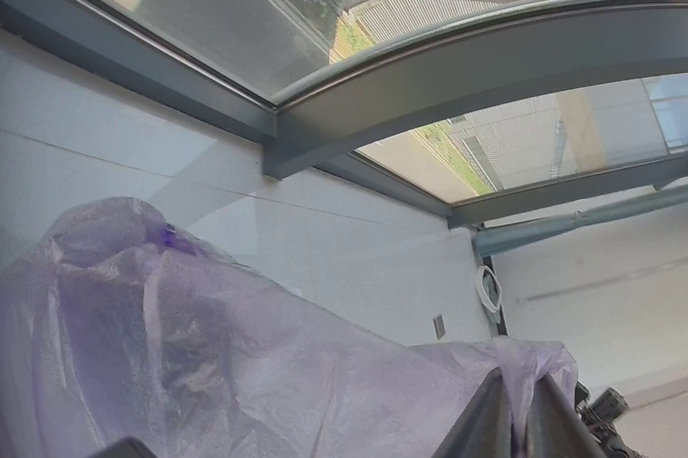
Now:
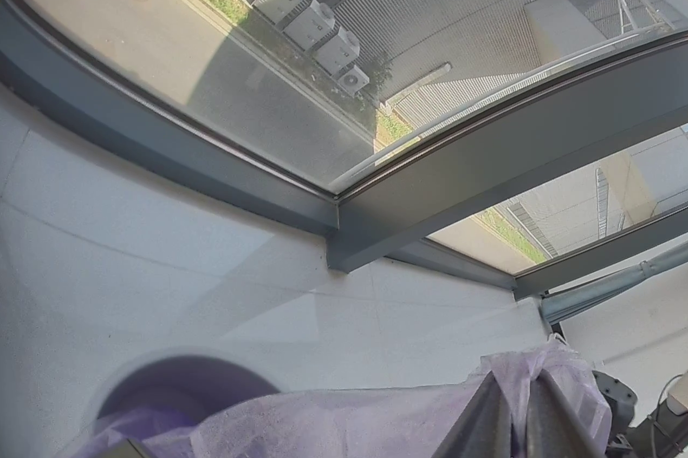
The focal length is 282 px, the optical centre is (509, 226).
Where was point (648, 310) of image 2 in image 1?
[576, 257]
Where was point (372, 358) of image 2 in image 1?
[299, 260]
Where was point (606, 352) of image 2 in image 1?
[530, 291]
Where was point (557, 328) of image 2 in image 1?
[488, 261]
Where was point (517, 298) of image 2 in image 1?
[450, 226]
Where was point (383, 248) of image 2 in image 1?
[315, 157]
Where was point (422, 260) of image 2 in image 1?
[358, 177]
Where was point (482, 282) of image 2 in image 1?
[417, 206]
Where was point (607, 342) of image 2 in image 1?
[532, 282]
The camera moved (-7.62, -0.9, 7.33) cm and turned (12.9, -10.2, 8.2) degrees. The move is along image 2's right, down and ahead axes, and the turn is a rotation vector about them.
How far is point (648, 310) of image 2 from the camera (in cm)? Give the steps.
Match in image 1: (576, 257)
Lens distortion: too large to triangulate
Depth ≈ 256.1 cm
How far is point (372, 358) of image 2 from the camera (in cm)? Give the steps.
Match in image 1: (299, 260)
Lens distortion: too large to triangulate
Depth ≈ 58.4 cm
